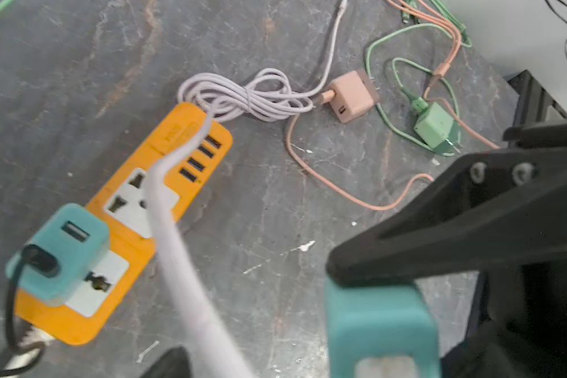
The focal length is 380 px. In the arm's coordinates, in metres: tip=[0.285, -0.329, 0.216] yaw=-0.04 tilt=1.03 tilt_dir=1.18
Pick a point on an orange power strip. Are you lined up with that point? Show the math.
Orange power strip: pixel (126, 224)
Where the gripper would land if lowered straight down: (334, 367)
Gap right in the picture: about -0.050 m
Gap up in the picture: about 0.073 m
Picture right, in the arm's axes = (cos(yaw), sin(yaw)) = (cos(-0.04), sin(-0.04)) = (0.999, -0.040)
Picture up, in the arm's axes = (-sin(yaw), cos(yaw)) = (0.040, 0.999)
Move = gap right * picture right + gap up * picture up = -0.050 * (0.999, -0.040) + 0.073 * (0.040, 0.999) = (-0.047, 0.075) m
New position = tip + move = (0.285, -0.329) + (-0.047, 0.075) = (0.238, -0.254) m
Length of the move = sqrt((-0.047)^2 + 0.075^2) = 0.089 m
Lined up (within 0.02 m)? 0.089 >= 0.02, so no
